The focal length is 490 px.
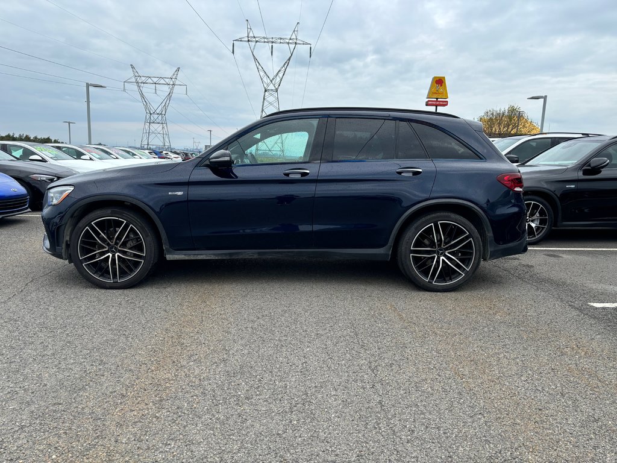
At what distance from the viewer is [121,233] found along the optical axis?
184 inches

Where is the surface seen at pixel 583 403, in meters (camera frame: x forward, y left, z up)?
(2.64, -1.49, -0.93)

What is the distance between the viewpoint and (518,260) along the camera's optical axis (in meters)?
6.16

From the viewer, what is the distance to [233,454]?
2166 mm

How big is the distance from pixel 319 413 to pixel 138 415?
0.92m

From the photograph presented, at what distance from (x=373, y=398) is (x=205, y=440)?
93 centimetres

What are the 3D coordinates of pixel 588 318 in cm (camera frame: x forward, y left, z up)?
(400, -231, -72)

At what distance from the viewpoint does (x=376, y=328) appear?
12.2ft

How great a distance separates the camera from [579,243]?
758 cm

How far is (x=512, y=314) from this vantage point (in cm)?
408

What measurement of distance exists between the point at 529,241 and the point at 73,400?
261 inches

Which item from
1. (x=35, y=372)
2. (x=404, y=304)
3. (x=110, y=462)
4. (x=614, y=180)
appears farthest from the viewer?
(x=614, y=180)

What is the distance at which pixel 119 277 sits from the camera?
4.69m

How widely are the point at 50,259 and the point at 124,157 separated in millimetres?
18417

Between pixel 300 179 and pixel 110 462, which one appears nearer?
pixel 110 462

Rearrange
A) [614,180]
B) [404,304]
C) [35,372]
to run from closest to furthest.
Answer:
[35,372] < [404,304] < [614,180]

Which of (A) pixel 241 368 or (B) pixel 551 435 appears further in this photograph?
(A) pixel 241 368

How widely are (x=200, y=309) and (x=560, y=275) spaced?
398 centimetres

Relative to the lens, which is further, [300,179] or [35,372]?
[300,179]

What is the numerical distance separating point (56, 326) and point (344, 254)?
8.37 feet

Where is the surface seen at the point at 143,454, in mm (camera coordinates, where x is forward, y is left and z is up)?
(2158, 735, -992)

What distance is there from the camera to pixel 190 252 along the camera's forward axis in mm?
4730

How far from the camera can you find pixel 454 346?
3373 millimetres
